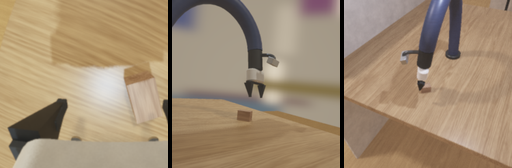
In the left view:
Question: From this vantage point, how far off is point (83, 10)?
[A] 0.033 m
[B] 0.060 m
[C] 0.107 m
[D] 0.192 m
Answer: D

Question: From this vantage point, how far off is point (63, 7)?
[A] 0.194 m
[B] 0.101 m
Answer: A

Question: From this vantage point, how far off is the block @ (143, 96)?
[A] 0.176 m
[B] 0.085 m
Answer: A

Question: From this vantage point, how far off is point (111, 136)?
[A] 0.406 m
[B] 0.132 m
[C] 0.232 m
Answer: C

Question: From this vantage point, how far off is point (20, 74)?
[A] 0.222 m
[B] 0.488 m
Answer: A

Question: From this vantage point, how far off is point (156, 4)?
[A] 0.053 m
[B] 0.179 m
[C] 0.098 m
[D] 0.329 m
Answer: B

